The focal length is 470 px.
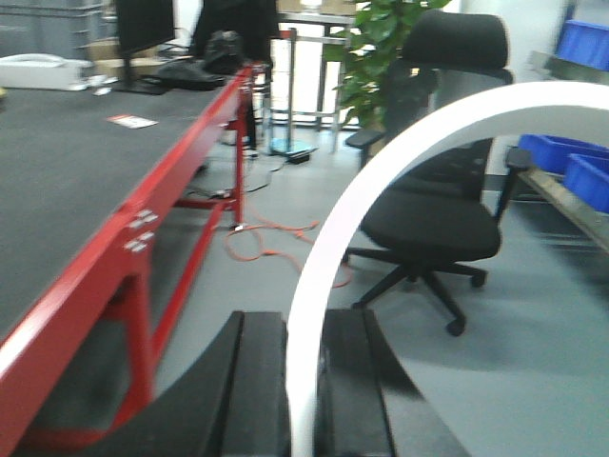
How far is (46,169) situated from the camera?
3.478ft

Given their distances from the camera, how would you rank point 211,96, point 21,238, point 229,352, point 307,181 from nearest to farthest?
1. point 229,352
2. point 21,238
3. point 211,96
4. point 307,181

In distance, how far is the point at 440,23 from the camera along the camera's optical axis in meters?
1.745

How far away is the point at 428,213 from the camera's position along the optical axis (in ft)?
5.881

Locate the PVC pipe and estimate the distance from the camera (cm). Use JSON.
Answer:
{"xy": [325, 243], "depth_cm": 10.2}

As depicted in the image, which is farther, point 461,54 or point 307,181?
point 307,181

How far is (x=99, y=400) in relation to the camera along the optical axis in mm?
1398

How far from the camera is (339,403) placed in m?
0.076

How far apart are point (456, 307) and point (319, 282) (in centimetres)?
183.1

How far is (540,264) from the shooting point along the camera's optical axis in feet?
7.433

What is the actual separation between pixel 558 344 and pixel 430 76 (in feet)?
3.648

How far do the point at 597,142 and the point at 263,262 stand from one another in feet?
6.886

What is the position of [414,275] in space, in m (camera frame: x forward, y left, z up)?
(1.941, -0.504, -0.285)

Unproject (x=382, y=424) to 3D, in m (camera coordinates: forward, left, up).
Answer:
(0.073, -0.014, -0.033)

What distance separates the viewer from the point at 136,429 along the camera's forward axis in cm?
7.2

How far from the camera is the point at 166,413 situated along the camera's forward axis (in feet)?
0.247

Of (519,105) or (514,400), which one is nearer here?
(519,105)

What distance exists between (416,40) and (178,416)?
1885mm
